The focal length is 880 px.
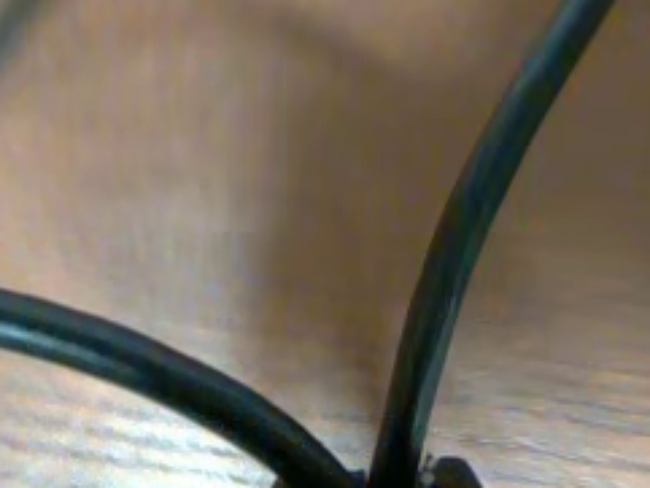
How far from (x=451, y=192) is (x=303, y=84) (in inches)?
1.20

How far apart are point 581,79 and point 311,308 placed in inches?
2.30

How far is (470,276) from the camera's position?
0.143 metres

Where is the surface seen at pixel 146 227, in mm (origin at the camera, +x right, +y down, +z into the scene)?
(-29, -3, 148)

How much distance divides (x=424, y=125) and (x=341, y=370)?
0.043 meters

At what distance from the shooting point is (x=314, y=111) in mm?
145

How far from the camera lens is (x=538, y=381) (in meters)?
0.143

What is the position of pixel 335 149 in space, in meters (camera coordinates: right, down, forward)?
(0.002, -0.016, 0.145)

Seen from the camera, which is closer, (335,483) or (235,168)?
(335,483)

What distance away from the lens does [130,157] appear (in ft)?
0.485

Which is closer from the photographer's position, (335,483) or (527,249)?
(335,483)

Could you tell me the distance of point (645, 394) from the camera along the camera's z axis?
142mm

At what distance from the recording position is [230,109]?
0.480 feet

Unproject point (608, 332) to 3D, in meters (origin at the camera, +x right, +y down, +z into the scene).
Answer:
(0.047, 0.015, 0.142)

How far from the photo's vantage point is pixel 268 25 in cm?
14.5

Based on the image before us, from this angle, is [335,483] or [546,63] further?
[546,63]

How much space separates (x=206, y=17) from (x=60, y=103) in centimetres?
2.8

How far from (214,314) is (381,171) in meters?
0.036

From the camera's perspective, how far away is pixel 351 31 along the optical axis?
0.144m

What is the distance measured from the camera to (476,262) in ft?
0.471
